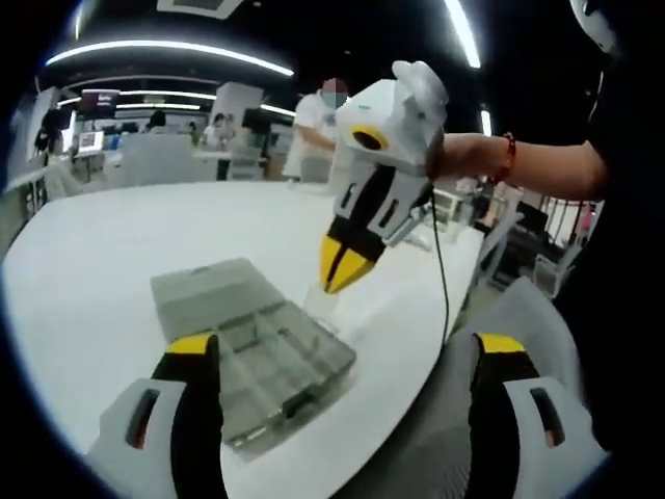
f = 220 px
is the divider @ 320,301 behind the surface at 486,314 depth-wise
Reply YES or NO.
Answer: NO
Could you estimate how far the surface at 456,79 is from the camera? Roughly is fine. Spell it out.
Answer: Two hundred fifty-two centimetres
Where along the depth axis is the surface at 261,96, counting from the camera? Roughly is fine. Spell it out.
Answer: Three hundred ninety-three centimetres
Depth check: which is nearer the camera, the surface at 370,119 or the surface at 414,358?
Answer: The surface at 370,119
